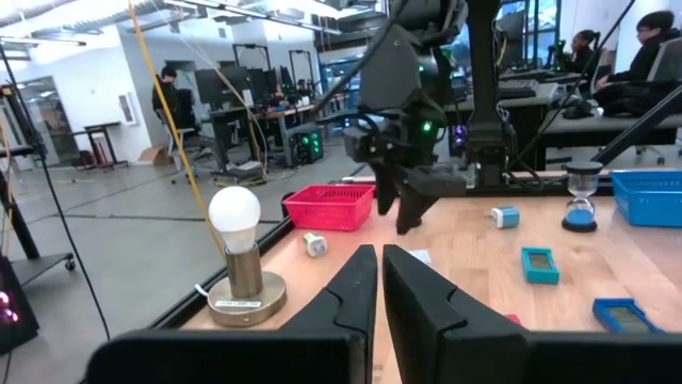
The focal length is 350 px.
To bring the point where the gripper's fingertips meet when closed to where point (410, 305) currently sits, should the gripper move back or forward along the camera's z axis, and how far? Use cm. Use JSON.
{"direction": "back", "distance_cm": 3.5}

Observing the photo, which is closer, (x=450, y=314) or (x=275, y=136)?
(x=450, y=314)

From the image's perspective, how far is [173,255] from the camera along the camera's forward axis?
261.8 cm

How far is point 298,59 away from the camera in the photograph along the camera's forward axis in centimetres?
507.1

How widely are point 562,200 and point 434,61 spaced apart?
0.448m

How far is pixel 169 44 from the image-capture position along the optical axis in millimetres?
4866

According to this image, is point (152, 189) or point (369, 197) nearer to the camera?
point (369, 197)

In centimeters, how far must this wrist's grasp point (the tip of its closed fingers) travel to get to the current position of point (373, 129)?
28.6

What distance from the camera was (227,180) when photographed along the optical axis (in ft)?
13.918

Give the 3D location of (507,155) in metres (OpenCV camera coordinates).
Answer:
(0.327, -0.081, 0.686)

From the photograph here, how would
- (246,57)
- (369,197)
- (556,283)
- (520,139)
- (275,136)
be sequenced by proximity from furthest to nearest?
(246,57) → (275,136) → (520,139) → (369,197) → (556,283)

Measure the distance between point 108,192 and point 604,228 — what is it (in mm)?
5623

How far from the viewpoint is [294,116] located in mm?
4699

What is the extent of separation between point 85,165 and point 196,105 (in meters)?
3.040

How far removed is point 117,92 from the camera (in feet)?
17.660

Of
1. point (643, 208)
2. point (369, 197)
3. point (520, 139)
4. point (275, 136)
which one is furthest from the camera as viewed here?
point (275, 136)

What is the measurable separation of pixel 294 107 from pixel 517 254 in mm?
4265

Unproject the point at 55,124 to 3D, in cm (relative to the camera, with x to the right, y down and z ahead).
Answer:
(-456.2, -113.3, 542.0)

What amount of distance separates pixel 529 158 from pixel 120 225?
371.3 cm

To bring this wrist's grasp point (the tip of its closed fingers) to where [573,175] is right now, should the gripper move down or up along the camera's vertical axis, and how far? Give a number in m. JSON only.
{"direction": "up", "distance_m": 0.049}

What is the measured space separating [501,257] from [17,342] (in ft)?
7.933

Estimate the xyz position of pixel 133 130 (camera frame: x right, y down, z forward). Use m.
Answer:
(-3.438, -1.066, 5.617)

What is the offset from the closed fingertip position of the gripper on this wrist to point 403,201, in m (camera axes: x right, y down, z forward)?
(0.061, -0.013, 0.302)

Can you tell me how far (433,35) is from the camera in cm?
34.2

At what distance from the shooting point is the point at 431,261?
1.592 feet

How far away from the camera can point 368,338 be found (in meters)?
0.061
